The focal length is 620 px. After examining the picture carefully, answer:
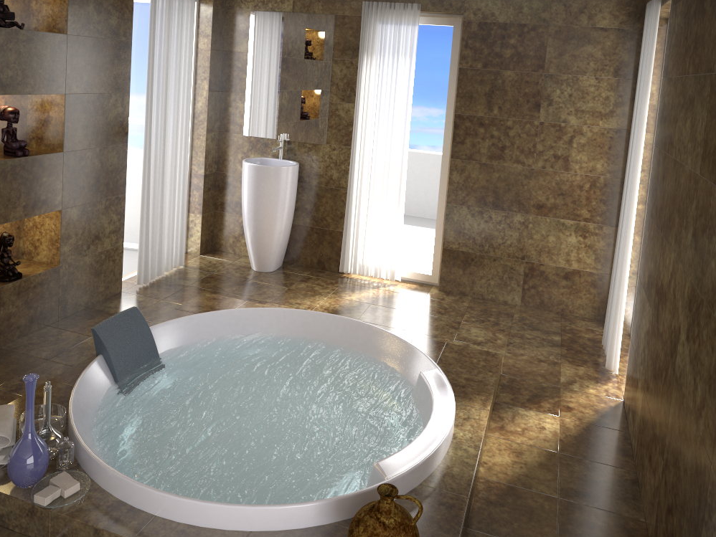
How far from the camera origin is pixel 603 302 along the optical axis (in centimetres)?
473

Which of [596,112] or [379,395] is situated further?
[596,112]

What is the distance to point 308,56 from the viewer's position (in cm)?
490

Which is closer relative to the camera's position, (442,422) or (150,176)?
(442,422)

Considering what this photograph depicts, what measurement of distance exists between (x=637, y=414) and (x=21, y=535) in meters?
2.60

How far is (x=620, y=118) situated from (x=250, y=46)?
3018mm

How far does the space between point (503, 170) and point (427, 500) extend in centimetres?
277

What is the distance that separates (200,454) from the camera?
278 centimetres

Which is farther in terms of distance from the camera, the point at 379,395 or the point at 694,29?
the point at 379,395

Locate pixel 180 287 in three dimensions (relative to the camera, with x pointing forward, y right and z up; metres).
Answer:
(4.77, -1.32, -0.13)

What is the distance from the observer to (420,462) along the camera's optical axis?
263 centimetres

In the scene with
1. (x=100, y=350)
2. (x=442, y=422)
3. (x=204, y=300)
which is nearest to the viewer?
(x=442, y=422)

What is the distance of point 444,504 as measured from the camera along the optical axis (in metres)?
2.56

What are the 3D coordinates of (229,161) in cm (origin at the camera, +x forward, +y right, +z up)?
(540, -114, 93)

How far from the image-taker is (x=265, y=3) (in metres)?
4.90

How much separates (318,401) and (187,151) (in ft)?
8.43

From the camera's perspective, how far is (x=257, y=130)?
5.23 m

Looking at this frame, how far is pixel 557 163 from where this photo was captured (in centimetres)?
454

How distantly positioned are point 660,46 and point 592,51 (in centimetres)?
46

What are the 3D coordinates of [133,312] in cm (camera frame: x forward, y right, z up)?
(348, -121, -22)

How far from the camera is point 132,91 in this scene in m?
5.17

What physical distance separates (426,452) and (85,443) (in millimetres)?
1322

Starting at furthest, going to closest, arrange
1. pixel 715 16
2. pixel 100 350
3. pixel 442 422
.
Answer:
pixel 100 350, pixel 442 422, pixel 715 16
